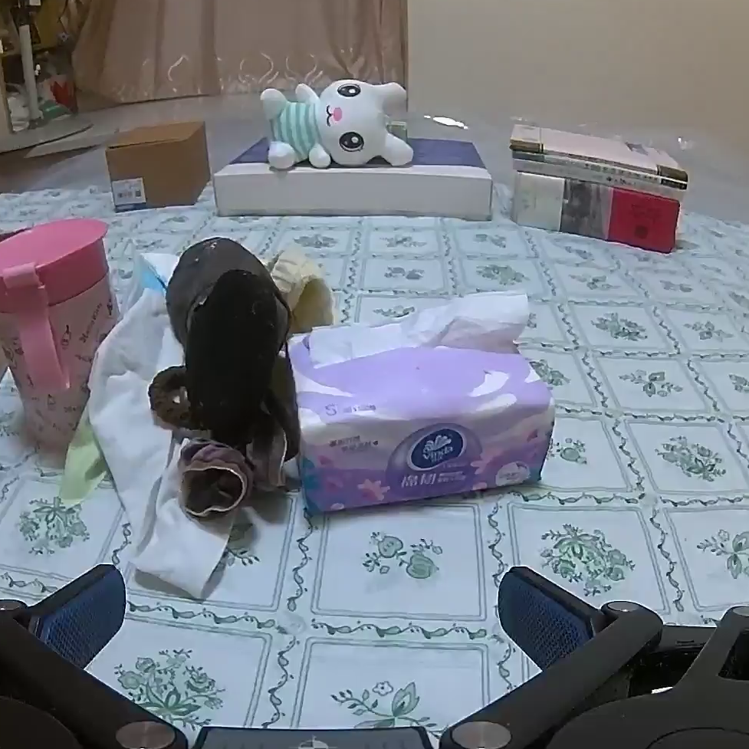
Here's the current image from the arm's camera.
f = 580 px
- If something is placed just right of the purple tissue pack in the picture, is it on the side of the purple tissue pack that faces the pink-lidded cup?
1: yes
2: no
- 2: no
- If the pink-lidded cup and the purple tissue pack swapped places, which way would the purple tissue pack have to move across the image, left or right?
1: right
2: left
- 2: left
